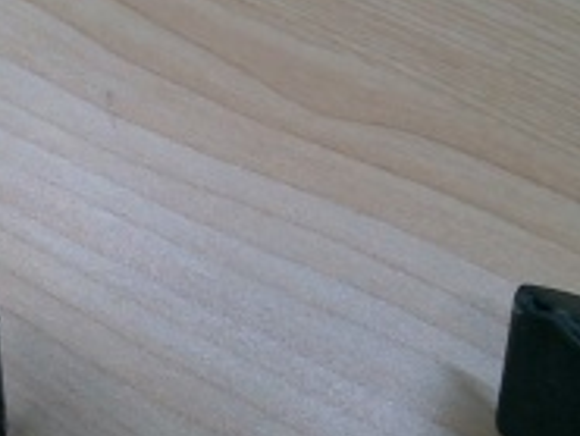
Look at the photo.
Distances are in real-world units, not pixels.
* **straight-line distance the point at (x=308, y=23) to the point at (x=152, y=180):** 5.3 cm
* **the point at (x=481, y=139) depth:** 13.8 cm
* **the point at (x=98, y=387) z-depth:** 10.1 cm
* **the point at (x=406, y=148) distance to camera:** 13.5 cm
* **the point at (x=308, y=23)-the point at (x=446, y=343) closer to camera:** the point at (x=446, y=343)
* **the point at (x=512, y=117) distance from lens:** 14.2 cm
